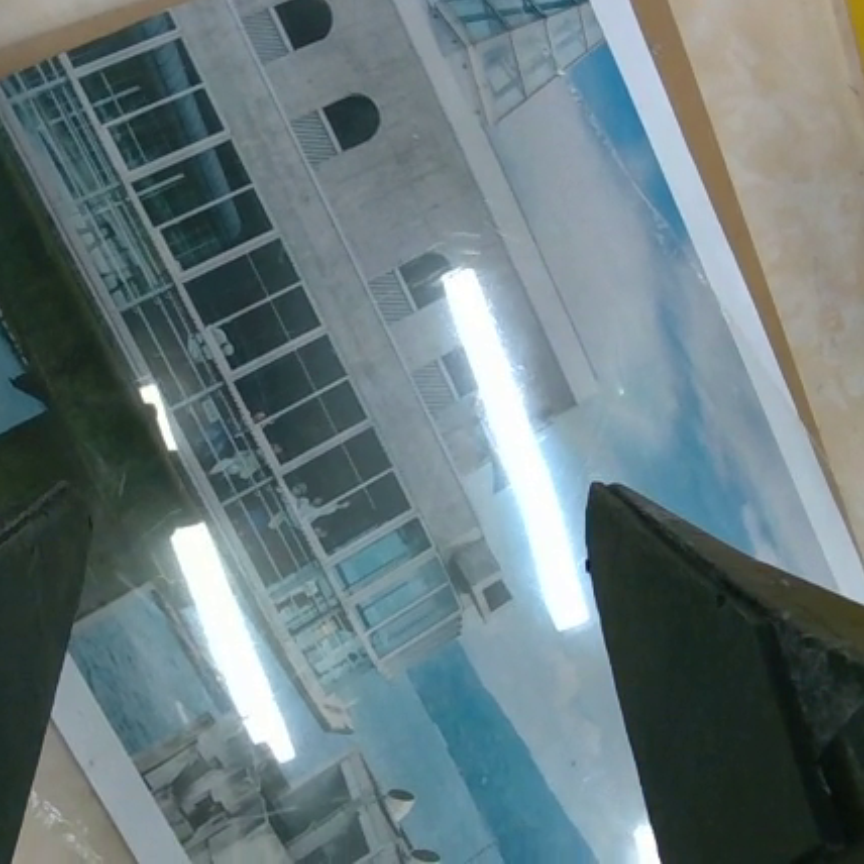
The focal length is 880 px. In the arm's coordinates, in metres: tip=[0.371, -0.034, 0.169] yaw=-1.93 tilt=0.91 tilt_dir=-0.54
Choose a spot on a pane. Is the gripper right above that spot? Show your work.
Pane: at (178, 188)
Going straight down, the gripper lands at: (230, 445)
Error right in the picture: about -0.018 m
Error up in the picture: about 0.084 m
Picture right, in the arm's axes = (cos(yaw), sin(yaw)) = (cos(-1.93), sin(-1.93)) = (-0.352, -0.936)
Picture up, in the arm's axes = (-sin(yaw), cos(yaw)) = (0.936, -0.352)
Move = error right * picture right + error up * picture up = -0.018 * (-0.352, -0.936) + 0.084 * (0.936, -0.352) = (0.085, -0.013) m
Target = tip + move = (0.371, -0.034) + (0.085, -0.013) = (0.456, -0.047) m
Distance to move = sqrt(0.085^2 + (-0.013)^2) = 0.086 m
Lined up (within 0.02 m)? 0.086 >= 0.02, so no
